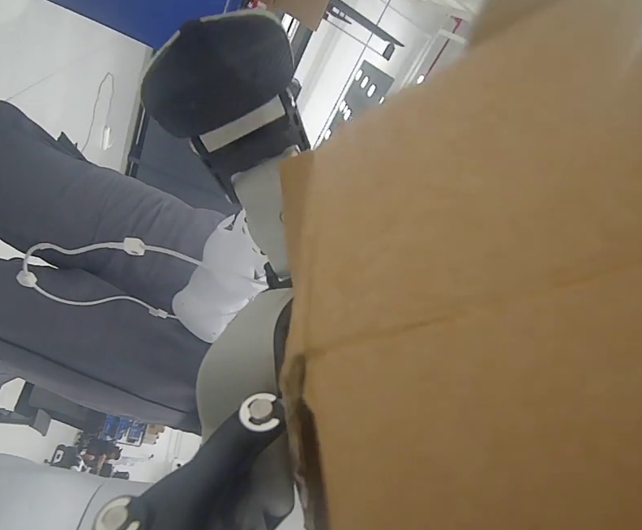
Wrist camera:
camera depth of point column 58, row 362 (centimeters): 60.4
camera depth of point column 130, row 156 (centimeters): 382.2
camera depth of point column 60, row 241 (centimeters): 65.9
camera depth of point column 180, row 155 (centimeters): 390.9
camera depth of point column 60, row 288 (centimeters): 63.1
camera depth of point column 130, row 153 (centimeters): 386.3
